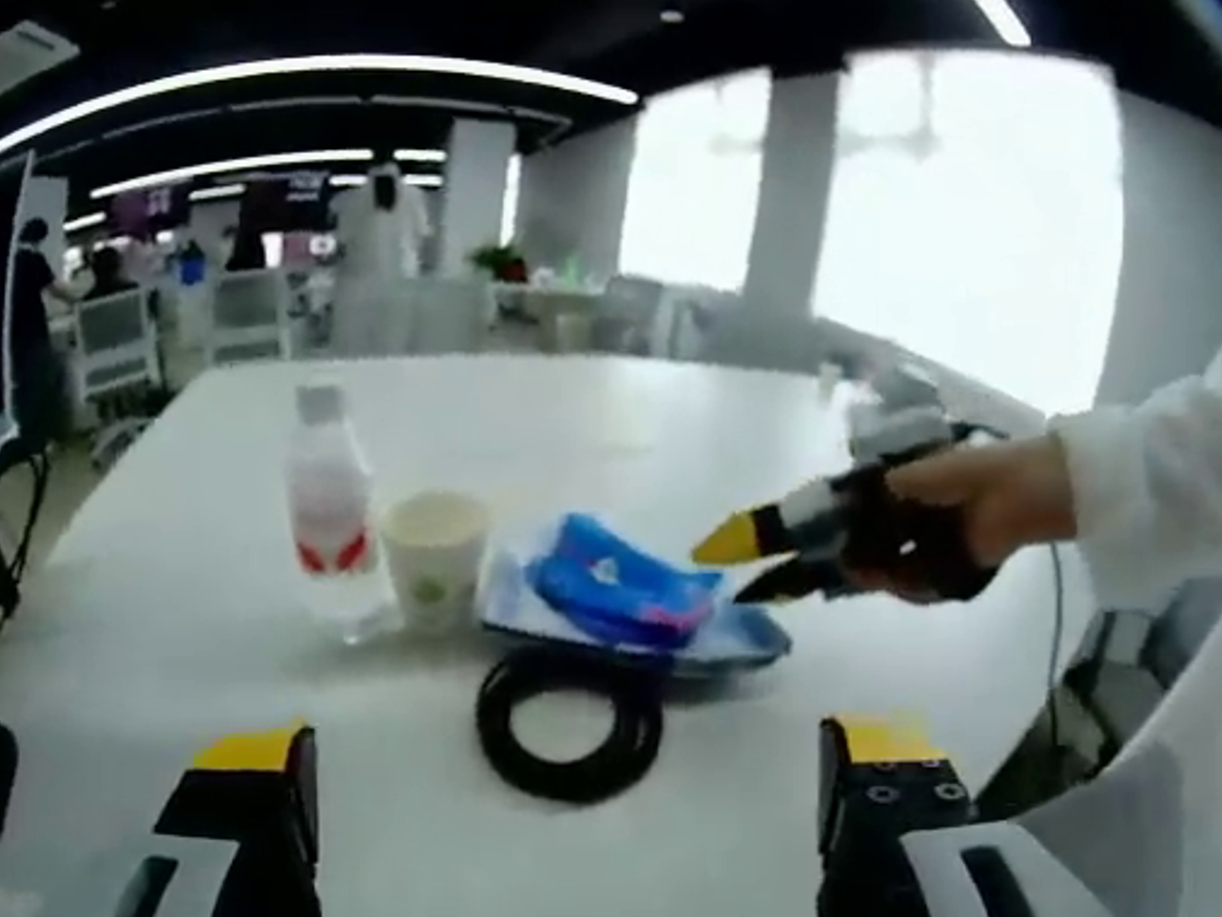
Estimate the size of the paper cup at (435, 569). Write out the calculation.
True span ≈ 9.5 cm
Edge pixels: (435, 492), (435, 630)
Span in pixels = 630 − 492 = 138 px
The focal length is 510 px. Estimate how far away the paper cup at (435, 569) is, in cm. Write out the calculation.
Depth = focal length × true span / span in pixels = 510 × 9.5 / 138 = 35.1 cm
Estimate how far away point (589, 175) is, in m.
4.605
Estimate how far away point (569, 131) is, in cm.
481.0
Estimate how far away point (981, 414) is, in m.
1.738
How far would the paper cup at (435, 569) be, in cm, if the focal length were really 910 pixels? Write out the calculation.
Depth = focal length × true span / span in pixels = 910 × 9.5 / 138 = 62.6 cm
